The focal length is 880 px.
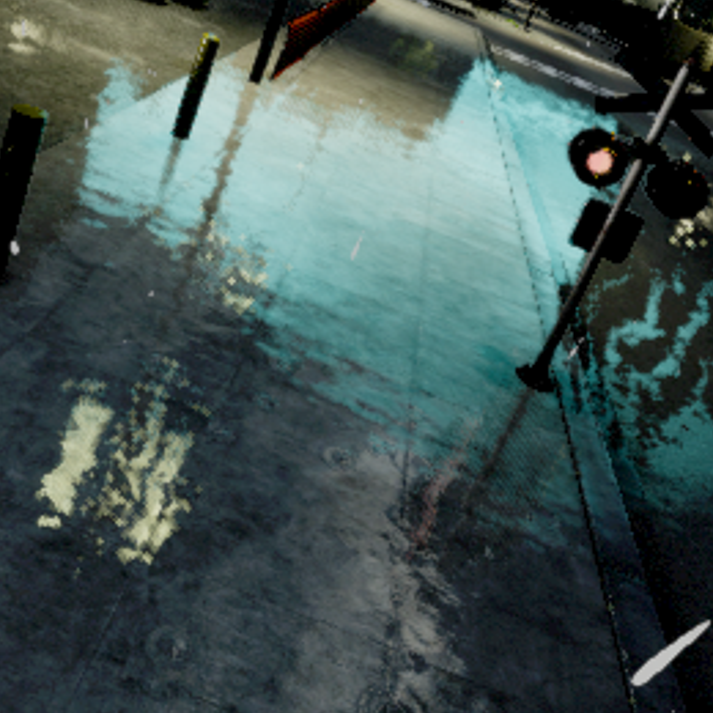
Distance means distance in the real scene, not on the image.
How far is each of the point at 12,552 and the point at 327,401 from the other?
245 cm

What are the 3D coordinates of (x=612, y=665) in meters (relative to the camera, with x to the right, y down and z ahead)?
(1.34, 1.55, 4.96)

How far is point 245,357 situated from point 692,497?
3.89 m

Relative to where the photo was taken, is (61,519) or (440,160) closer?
(61,519)

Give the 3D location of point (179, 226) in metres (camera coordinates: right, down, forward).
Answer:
(-1.54, -1.18, 7.60)

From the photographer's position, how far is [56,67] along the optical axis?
1063 centimetres

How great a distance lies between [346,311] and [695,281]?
26.5ft

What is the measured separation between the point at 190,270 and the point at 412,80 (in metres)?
12.9

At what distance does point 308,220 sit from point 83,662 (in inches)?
225

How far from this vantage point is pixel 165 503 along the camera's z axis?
471cm

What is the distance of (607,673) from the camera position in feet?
16.1

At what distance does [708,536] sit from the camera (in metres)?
7.02

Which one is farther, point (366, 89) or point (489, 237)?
point (366, 89)

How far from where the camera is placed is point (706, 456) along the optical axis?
8.21 meters

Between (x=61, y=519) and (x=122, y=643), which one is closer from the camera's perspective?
(x=122, y=643)

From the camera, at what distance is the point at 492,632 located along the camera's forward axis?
482cm

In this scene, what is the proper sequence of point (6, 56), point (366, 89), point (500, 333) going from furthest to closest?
1. point (366, 89)
2. point (6, 56)
3. point (500, 333)

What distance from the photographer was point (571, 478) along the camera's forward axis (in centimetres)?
643

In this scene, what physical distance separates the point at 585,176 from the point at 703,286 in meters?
7.60

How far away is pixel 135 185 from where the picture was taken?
8.01 m

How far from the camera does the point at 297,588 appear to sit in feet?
15.0

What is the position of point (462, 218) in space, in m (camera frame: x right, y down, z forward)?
(1.33, -1.79, 10.88)

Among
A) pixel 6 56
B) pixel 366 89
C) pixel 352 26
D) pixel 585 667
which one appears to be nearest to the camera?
pixel 585 667
